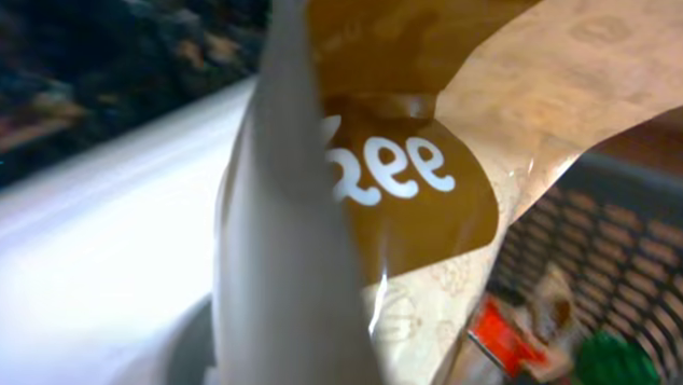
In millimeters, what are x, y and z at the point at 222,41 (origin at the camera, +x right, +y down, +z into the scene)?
(-136, -173, 399)

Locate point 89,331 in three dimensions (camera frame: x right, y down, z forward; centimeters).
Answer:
(-29.2, 16.1, 40.3)

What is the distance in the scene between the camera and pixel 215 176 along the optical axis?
41.7 centimetres

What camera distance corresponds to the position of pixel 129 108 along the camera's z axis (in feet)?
1.236

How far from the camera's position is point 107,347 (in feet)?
1.370

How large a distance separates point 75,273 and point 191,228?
0.123 meters

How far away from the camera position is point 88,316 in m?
0.396

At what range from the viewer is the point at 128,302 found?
41.4cm

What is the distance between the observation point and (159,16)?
0.363 metres

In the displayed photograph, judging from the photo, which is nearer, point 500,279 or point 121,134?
point 121,134

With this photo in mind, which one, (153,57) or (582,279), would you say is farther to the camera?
(582,279)

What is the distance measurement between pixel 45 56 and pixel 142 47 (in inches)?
3.30

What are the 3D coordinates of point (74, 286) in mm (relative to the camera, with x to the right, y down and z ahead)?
(-290, 102, 377)

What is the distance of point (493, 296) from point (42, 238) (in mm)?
531

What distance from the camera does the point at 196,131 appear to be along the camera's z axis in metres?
0.397

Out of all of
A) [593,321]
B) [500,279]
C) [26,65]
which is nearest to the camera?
[26,65]

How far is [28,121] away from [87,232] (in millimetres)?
122

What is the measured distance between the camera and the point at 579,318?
39.7cm

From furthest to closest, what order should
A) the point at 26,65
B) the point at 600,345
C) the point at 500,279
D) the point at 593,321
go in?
the point at 500,279
the point at 593,321
the point at 600,345
the point at 26,65

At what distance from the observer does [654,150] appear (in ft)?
2.410

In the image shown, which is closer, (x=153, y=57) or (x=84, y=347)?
(x=153, y=57)

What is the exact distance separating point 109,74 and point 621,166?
521 millimetres

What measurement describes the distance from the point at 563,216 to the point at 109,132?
51.2 cm
